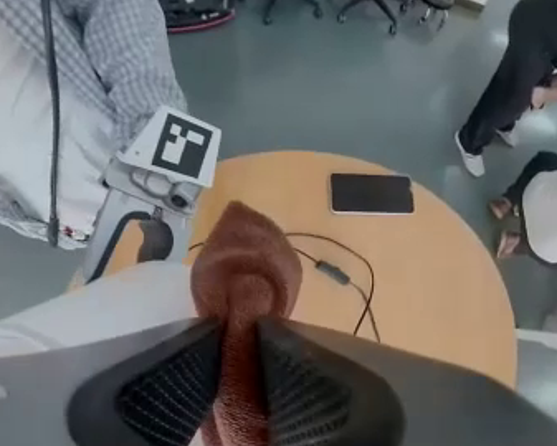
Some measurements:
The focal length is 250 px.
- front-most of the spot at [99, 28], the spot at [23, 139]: The spot at [99, 28].
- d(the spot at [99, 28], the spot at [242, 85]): 126 cm.
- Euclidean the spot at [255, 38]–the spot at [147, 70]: 153 cm.
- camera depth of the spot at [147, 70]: 22 cm.
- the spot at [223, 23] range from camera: 138 cm.
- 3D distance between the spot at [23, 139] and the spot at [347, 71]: 159 cm.
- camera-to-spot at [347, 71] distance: 135 cm.
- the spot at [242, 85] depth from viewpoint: 129 cm.
